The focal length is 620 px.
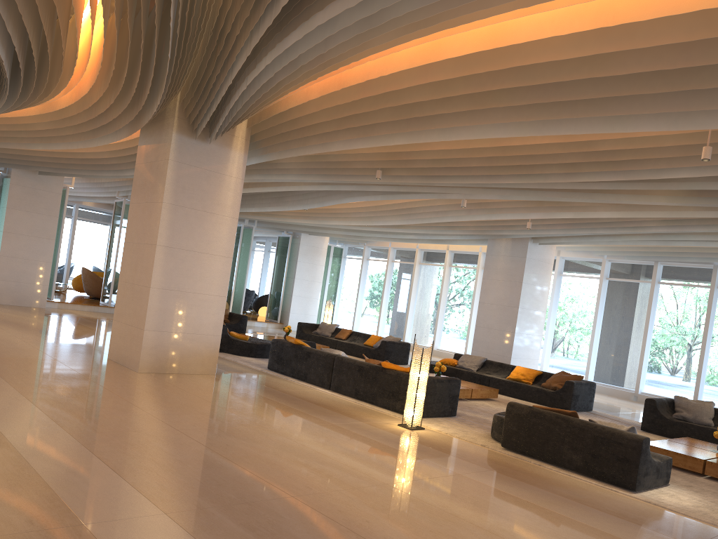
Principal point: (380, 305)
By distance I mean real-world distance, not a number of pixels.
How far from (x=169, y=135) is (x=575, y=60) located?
19.7 feet

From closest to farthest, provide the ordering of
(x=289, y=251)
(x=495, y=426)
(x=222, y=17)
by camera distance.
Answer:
1. (x=222, y=17)
2. (x=495, y=426)
3. (x=289, y=251)

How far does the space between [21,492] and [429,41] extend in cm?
515

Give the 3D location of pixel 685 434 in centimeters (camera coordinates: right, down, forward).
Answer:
(490, 208, 1000)

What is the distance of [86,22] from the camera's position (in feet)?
29.3

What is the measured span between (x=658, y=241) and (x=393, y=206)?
590cm

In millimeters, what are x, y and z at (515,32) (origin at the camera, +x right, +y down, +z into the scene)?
(1168, -2356, 5375)

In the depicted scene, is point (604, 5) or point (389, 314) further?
point (389, 314)

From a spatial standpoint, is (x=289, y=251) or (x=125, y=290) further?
(x=289, y=251)

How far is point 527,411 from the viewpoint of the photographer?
7.22 m

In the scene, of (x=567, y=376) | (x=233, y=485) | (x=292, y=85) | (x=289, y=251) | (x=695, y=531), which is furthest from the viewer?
(x=289, y=251)

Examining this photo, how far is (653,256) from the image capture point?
15.3 meters

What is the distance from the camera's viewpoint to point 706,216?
932 cm

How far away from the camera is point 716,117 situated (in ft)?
18.1

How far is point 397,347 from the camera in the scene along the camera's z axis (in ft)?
50.9

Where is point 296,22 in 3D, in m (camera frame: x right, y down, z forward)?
(-0.67, -2.25, 4.94)

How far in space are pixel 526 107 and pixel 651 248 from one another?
996cm

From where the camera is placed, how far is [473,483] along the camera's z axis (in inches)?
228

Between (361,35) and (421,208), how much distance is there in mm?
8790

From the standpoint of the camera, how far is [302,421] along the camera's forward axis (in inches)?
291

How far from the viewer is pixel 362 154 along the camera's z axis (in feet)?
33.0

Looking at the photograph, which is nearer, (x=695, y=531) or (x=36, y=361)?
(x=695, y=531)

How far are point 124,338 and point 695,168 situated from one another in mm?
8186
